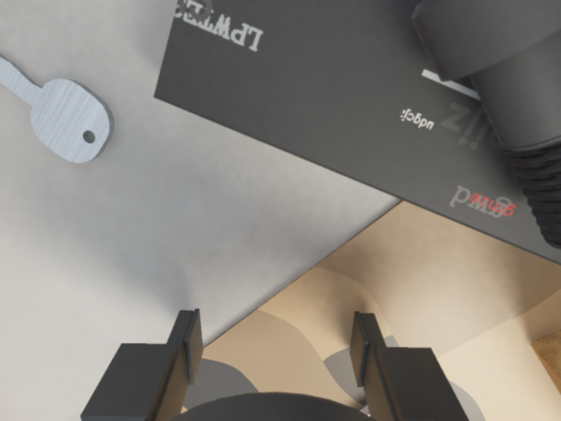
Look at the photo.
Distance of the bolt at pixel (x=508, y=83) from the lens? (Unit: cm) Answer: about 5.9 cm
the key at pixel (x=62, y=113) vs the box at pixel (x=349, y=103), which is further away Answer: the key
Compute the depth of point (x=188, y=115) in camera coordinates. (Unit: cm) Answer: about 10.5 cm
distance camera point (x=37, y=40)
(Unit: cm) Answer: about 10.1 cm
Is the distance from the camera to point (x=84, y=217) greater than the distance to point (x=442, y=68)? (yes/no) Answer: yes
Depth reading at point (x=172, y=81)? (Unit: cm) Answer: about 8.0 cm
